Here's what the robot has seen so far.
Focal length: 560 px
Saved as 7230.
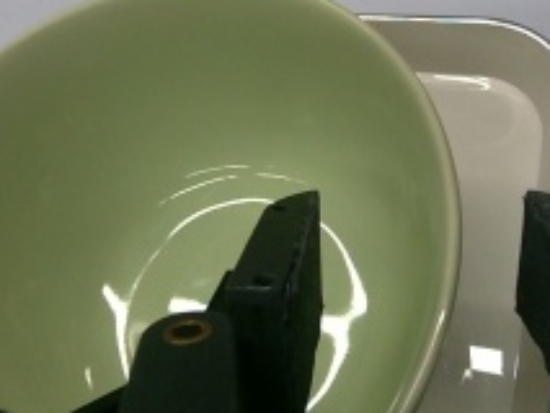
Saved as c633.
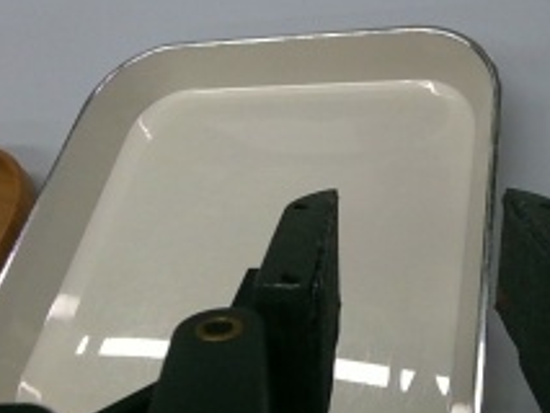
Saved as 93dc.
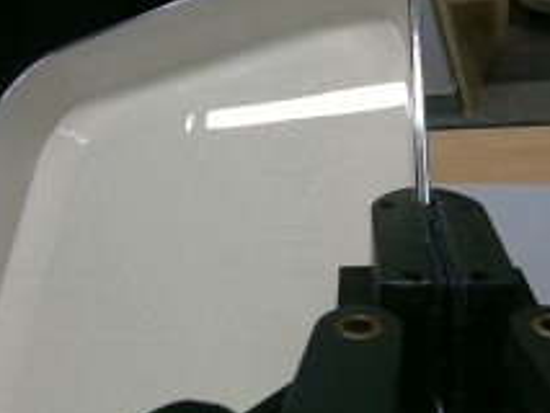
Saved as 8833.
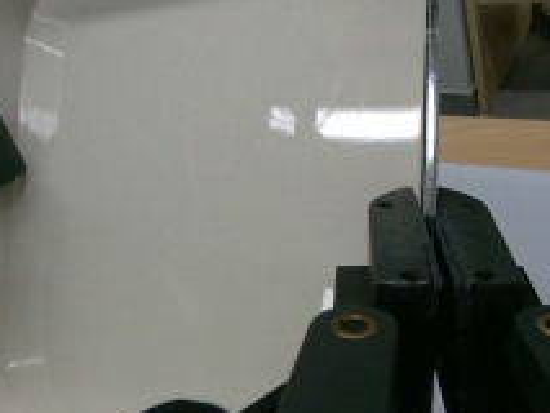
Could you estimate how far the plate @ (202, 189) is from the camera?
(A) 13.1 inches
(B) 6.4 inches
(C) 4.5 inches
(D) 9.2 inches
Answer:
(B)
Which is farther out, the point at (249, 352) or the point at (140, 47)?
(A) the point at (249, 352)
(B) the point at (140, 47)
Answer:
(B)
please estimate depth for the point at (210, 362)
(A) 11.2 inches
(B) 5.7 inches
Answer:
(B)
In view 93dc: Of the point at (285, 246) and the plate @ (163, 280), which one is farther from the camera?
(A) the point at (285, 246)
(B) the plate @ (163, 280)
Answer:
(B)
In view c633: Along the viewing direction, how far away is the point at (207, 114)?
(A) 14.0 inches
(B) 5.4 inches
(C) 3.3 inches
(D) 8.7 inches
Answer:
(D)
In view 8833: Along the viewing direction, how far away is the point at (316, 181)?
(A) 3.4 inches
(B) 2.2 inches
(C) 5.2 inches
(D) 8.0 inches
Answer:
(C)
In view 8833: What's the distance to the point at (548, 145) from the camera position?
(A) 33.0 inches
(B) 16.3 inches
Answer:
(B)
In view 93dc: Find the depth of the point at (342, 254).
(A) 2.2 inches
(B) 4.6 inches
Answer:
(B)
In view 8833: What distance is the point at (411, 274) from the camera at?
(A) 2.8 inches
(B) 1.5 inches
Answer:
(A)
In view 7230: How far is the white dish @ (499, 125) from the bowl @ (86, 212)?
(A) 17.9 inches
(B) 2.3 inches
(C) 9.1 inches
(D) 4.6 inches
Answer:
(D)
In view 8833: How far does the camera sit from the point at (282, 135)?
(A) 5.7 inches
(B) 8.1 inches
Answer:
(A)
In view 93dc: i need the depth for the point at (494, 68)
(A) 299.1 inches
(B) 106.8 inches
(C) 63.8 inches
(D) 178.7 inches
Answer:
(C)
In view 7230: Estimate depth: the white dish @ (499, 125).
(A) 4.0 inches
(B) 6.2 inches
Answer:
(B)
